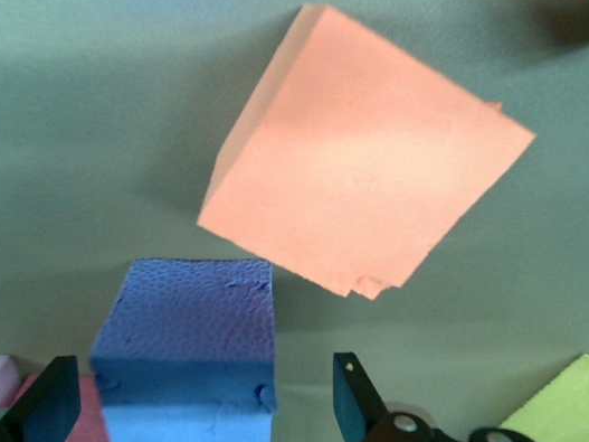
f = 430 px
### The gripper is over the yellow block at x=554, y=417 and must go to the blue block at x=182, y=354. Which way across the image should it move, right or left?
left

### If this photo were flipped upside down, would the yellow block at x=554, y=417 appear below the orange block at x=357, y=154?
no

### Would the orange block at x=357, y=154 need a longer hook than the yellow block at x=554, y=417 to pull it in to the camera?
no

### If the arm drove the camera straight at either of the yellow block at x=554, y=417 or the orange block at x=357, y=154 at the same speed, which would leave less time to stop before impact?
the orange block

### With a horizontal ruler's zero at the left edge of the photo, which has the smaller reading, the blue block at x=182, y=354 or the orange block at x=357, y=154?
the blue block

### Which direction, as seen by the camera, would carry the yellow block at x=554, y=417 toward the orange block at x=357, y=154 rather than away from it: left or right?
left

